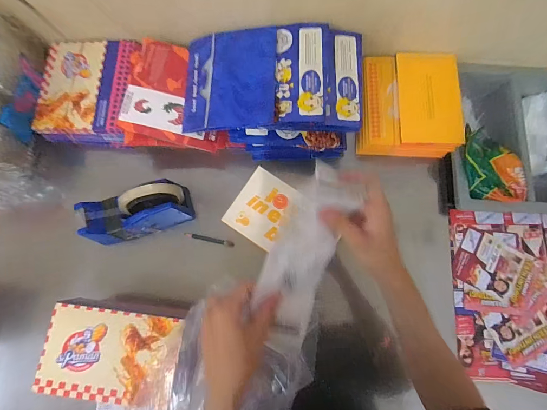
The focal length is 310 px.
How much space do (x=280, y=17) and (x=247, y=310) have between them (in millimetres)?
465

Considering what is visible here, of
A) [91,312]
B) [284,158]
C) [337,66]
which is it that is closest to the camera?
[91,312]

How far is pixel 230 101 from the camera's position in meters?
0.498

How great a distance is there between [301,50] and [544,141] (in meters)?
0.524

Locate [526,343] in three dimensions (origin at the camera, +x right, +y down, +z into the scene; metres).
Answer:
(0.432, 0.237, 0.510)

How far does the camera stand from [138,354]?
1.328ft

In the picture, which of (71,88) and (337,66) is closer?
(337,66)

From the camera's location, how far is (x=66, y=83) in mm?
562

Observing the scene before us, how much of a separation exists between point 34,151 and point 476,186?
78.3 centimetres

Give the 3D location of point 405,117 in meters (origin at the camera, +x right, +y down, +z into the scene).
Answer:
(0.230, -0.152, 0.529)

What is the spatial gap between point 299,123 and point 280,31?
0.538 ft

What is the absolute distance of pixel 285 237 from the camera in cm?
36.2

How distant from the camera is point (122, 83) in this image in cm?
54.7

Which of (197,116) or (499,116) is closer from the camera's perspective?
(197,116)

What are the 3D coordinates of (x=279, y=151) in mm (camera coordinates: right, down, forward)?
(11, -93, 541)

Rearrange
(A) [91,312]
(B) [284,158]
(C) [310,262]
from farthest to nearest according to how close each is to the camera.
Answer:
1. (B) [284,158]
2. (A) [91,312]
3. (C) [310,262]

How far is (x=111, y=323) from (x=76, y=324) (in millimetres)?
48

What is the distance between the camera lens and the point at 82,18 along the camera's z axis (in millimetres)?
535

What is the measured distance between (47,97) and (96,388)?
481 millimetres

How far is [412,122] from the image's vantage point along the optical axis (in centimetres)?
52.4

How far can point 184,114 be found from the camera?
0.526 m

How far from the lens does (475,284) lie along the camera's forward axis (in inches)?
21.08
